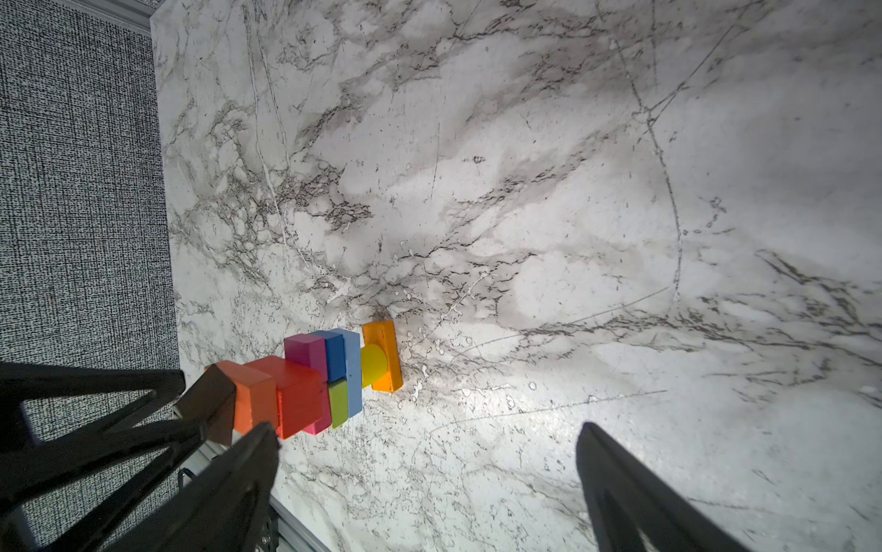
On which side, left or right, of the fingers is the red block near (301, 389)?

Left

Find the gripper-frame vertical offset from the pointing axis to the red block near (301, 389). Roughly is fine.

6 cm down

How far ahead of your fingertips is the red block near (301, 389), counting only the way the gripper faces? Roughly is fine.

8 cm

